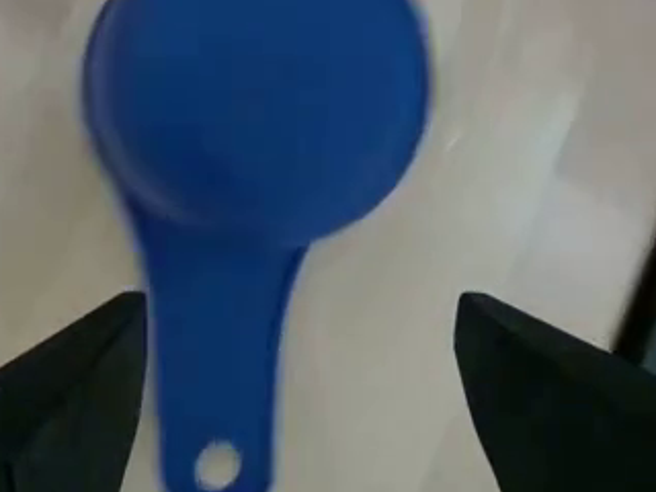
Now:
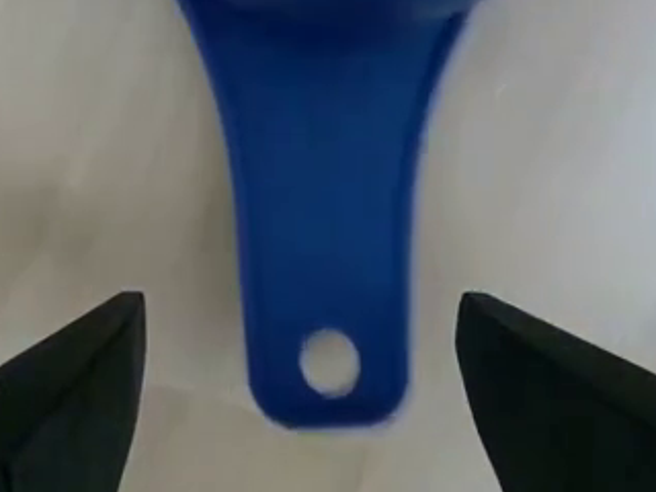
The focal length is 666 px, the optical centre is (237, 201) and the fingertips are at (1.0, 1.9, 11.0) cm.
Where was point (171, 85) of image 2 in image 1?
[112, 261]
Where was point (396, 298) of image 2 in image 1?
[266, 423]
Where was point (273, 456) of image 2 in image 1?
out of view
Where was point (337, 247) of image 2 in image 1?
[222, 385]
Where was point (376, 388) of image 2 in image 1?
[250, 486]
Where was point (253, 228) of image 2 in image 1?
[166, 370]
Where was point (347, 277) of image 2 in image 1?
[232, 406]
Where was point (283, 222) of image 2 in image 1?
[187, 366]
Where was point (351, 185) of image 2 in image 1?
[234, 341]
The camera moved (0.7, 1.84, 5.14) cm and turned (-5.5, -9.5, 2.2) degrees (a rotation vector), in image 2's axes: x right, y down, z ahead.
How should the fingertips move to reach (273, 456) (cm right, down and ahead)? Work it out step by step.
Match in image 1: out of view, so can't triangulate
Depth ≈ 13.5 cm
Right of the camera = (x - centre x) · depth / focal length = (273 - 237) · 13.5 / 666 = 0.7 cm
Down from the camera = (y - centre y) · depth / focal length = (456 - 201) · 13.5 / 666 = 5.2 cm
From the fingertips = (right, down, depth) - fingertips = (0.7, 5.2, 13.5) - (1.0, 1.9, 11.0) = (-0.3, 3.3, 2.5) cm
Would closing now pinch that exact spot? no
